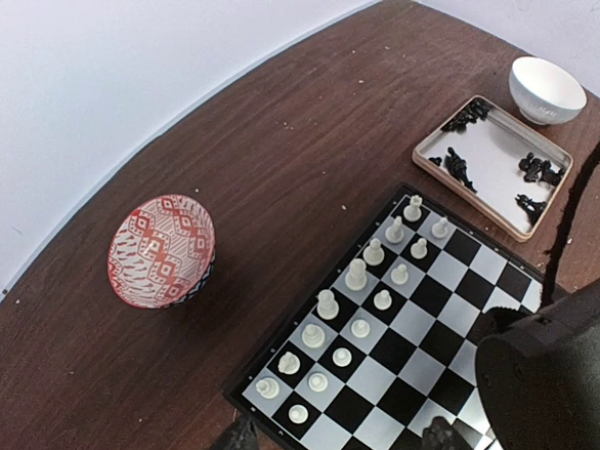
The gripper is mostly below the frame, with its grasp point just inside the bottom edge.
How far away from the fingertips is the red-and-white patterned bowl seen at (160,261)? 12.3 inches.
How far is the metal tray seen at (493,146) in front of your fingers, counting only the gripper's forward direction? 14.6 inches.
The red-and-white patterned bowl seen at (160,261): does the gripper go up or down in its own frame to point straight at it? Down.
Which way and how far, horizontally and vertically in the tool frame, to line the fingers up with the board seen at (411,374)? Right: 2.4 inches, down: 4.8 inches.
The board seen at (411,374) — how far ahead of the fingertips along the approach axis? 6.0 inches.
